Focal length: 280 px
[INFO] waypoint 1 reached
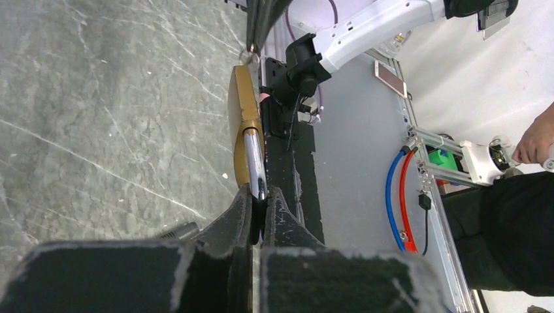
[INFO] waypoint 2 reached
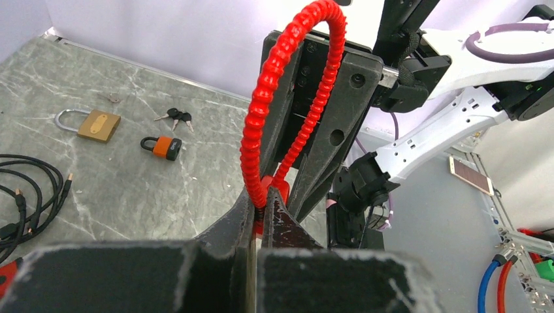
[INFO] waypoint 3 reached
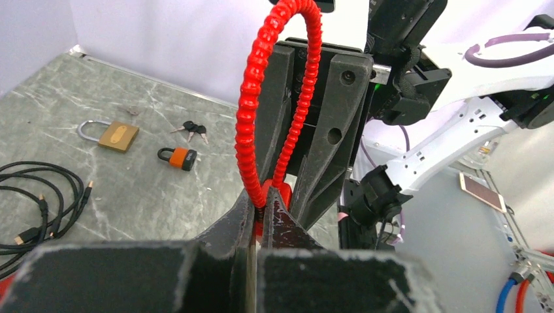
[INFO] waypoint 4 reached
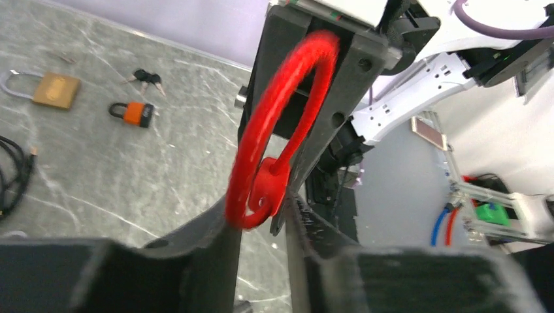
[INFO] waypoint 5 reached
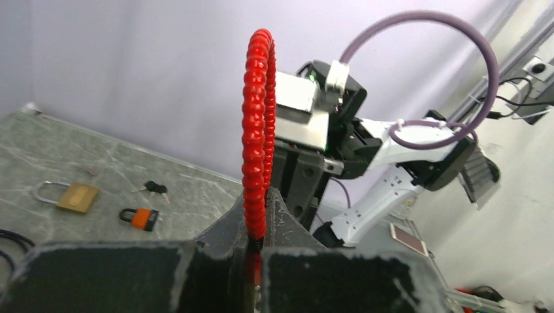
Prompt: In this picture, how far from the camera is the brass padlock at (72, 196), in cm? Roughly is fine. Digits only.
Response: 54

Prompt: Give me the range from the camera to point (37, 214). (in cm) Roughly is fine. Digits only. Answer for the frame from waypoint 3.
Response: 43

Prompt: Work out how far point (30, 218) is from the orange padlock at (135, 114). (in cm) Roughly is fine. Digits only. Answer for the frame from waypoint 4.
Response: 22

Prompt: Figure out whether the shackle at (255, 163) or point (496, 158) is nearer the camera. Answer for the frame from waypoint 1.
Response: shackle at (255, 163)

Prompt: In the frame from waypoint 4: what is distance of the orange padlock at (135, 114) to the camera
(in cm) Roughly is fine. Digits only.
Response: 50

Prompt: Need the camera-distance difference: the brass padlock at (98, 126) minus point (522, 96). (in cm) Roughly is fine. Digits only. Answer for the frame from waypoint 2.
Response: 15

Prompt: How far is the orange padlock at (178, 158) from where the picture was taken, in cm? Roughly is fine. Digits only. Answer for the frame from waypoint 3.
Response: 55

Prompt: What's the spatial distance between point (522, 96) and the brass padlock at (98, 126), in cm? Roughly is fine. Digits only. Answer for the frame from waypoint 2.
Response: 68

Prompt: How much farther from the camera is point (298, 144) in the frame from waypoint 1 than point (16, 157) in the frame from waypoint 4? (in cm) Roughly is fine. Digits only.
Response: 19

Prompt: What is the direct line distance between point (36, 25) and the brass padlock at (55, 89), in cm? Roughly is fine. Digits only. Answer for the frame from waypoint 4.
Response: 17

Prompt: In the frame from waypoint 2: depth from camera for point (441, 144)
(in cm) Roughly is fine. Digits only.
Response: 45

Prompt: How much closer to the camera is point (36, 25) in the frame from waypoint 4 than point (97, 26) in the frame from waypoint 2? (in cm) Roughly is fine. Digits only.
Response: 14

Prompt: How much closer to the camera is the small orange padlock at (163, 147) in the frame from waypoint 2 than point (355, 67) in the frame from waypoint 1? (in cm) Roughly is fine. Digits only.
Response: 30

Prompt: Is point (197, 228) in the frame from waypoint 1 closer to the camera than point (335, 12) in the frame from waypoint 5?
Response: Yes

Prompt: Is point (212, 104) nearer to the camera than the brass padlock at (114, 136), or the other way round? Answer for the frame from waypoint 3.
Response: brass padlock at (114, 136)

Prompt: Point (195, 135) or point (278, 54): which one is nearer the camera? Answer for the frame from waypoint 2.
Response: point (278, 54)

